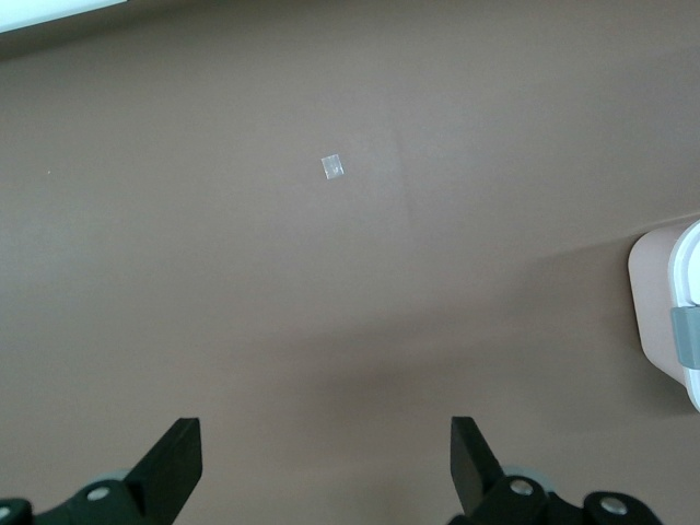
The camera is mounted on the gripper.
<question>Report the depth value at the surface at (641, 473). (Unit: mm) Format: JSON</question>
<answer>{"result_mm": 597}</answer>
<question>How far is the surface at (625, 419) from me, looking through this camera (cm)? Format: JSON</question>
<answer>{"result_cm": 59.1}</answer>
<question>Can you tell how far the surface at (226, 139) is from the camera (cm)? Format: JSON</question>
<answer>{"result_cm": 59.2}</answer>
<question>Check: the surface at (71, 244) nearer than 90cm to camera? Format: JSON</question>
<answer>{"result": true}</answer>
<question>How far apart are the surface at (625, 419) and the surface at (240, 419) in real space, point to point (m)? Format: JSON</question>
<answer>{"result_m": 0.555}</answer>
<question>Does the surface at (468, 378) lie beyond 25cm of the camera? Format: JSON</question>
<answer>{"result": true}</answer>
